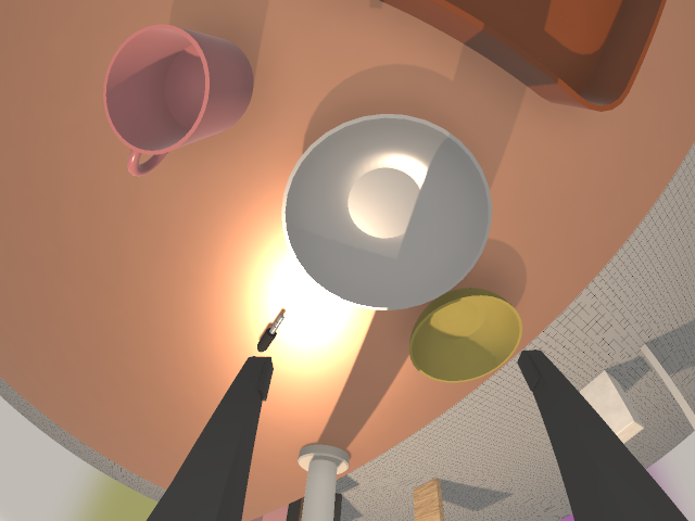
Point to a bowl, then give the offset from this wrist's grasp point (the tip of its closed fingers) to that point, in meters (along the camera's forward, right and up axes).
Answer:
[387, 212], offset (0.177, 0.015, 0.082)

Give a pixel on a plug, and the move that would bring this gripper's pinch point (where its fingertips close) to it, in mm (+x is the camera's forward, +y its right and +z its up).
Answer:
(269, 335), offset (245, -109, -47)

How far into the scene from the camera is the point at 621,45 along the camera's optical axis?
6.94 inches

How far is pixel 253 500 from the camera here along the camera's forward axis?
690 mm

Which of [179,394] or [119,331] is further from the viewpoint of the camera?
[179,394]

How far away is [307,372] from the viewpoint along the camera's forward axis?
0.411m

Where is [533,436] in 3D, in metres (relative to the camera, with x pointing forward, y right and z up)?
(1.569, 1.105, -1.047)

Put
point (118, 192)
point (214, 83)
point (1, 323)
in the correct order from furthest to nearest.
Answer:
1. point (1, 323)
2. point (118, 192)
3. point (214, 83)

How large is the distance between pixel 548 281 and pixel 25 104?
0.675 m

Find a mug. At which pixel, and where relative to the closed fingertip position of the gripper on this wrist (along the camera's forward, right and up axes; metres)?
[174,90], offset (0.128, -0.179, 0.194)

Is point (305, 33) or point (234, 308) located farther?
point (234, 308)

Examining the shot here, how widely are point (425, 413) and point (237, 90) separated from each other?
46.1 centimetres

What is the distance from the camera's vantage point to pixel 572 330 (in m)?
1.166

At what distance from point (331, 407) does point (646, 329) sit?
1.674 meters

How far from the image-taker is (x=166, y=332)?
1.301 feet

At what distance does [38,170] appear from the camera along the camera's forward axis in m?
0.289

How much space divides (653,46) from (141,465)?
128.1 cm

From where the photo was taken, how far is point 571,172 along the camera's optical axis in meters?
0.266

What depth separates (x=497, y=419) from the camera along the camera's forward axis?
1.466 metres

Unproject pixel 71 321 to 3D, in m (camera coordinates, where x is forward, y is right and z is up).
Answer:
(0.413, -0.459, -0.102)
